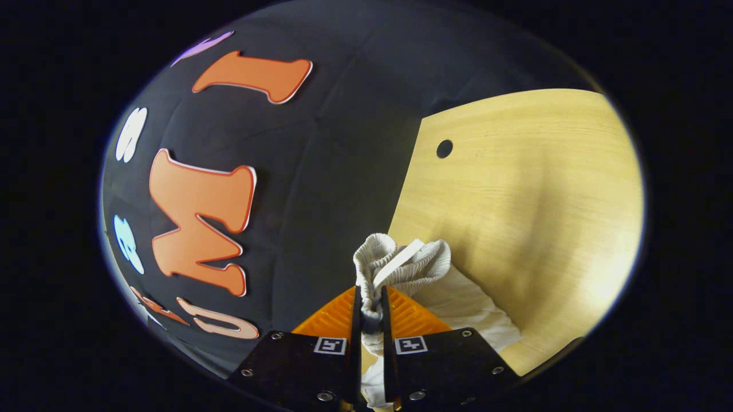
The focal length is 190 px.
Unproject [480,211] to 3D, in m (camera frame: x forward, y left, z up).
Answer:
(0.275, -0.195, -0.002)

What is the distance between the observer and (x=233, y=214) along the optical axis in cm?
30.0

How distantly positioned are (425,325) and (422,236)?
34.0 centimetres

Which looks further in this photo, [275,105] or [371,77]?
[371,77]

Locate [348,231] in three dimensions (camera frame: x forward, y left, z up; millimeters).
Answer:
(457, 49, -60)

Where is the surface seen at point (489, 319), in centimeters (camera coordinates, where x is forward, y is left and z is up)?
(16.0, -16.2, -16.5)

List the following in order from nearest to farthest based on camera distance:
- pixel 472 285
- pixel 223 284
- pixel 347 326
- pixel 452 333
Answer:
pixel 452 333 < pixel 347 326 < pixel 472 285 < pixel 223 284

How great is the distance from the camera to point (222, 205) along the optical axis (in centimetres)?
28.1

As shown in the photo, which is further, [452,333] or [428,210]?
[428,210]

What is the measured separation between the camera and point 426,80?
0.395 m

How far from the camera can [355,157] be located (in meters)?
0.407

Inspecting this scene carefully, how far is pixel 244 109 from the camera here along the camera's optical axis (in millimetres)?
249

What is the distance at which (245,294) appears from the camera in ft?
1.182

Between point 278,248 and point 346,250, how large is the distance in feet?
0.585

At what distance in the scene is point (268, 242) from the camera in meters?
0.359

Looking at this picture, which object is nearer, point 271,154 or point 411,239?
point 271,154

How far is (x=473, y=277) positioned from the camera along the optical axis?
25.0 centimetres

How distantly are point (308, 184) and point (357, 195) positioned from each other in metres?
0.126

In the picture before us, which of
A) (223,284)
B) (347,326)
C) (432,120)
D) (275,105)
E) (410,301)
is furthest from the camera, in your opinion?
(432,120)

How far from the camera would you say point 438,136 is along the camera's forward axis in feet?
1.359

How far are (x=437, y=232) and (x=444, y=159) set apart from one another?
0.627 ft

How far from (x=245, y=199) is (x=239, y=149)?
11.7 cm

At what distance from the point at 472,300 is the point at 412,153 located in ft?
1.492
